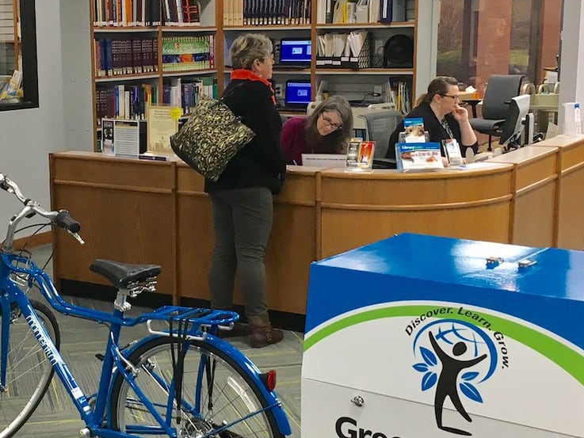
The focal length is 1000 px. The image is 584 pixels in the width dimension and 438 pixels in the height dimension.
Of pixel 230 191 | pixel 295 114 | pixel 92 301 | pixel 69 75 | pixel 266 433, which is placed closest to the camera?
pixel 266 433

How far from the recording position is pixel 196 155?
5.16 meters

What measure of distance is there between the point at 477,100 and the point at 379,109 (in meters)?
6.17

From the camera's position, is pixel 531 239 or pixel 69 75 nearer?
pixel 531 239

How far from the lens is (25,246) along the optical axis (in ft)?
24.0

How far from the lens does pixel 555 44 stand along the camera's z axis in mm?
15666

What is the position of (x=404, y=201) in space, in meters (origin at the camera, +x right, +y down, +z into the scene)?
(0.59, -0.09, 5.45)

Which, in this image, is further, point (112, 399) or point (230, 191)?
point (230, 191)

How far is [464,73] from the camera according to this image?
618 inches

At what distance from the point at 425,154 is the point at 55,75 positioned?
3834mm

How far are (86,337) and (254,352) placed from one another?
3.22 ft

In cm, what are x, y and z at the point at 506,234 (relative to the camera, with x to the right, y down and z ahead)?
(121, 9, 586)

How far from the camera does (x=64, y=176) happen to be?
6.31 m

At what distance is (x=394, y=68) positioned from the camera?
9.17 meters

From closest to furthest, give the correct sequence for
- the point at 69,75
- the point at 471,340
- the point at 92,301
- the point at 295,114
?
the point at 471,340
the point at 92,301
the point at 69,75
the point at 295,114

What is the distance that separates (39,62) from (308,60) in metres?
2.74

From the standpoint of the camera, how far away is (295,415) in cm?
451

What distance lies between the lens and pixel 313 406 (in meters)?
2.63

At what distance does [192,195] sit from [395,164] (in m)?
1.25

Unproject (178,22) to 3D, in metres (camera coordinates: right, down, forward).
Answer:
(-1.07, -1.85, 9.38)

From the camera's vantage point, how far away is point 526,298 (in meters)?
2.30

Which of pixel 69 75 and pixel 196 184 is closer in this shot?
pixel 196 184

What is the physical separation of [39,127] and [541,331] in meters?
6.35
